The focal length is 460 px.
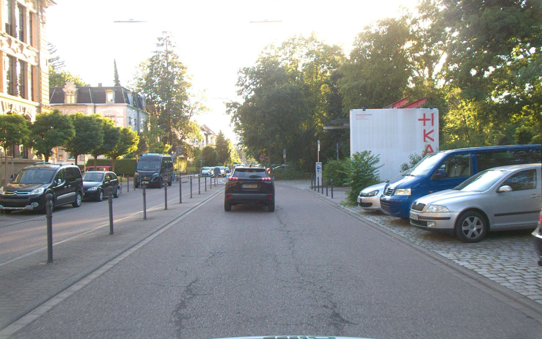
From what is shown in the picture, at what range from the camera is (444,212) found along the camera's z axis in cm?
931

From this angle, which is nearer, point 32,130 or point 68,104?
point 32,130

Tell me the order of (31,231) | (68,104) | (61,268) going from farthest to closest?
(68,104) > (31,231) > (61,268)

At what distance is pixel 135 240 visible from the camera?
9294 mm

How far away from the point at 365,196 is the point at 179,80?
69.2m

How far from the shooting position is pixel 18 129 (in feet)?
90.5

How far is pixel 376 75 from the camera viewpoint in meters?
30.5

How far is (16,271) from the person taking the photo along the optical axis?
21.8 ft

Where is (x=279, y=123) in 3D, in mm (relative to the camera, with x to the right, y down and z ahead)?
(524, -5358, 59214)

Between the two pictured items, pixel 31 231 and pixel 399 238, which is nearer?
pixel 399 238

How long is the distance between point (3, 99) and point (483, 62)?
34.3 metres

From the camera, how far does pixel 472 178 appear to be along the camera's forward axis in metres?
10.6

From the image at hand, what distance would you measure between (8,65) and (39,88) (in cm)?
416

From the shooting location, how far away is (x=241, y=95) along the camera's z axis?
170 feet

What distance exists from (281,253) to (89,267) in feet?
10.6

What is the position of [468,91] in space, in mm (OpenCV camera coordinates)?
(10343, -3844, 24388)

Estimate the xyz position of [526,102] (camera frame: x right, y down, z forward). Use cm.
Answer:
(1468, -357, 2666)

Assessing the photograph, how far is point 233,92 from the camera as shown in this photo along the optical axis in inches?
2028

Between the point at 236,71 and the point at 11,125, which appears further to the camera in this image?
the point at 236,71

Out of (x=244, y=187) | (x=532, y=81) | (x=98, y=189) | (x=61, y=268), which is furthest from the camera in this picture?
(x=98, y=189)

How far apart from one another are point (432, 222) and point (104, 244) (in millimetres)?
6623

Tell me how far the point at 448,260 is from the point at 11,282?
6541 millimetres

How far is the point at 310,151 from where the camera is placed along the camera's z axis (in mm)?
49566
